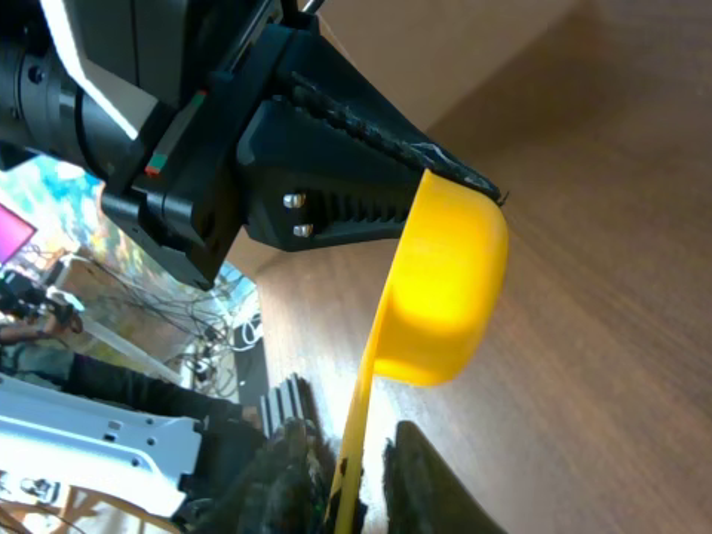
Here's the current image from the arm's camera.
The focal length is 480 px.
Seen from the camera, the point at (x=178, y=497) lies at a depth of 36 centimetres.
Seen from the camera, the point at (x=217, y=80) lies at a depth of 14 centimetres.
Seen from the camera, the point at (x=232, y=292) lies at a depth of 278 centimetres.
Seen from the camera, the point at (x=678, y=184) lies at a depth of 48 centimetres.
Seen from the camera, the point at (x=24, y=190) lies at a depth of 228 centimetres.
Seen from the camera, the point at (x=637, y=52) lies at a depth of 65 centimetres.
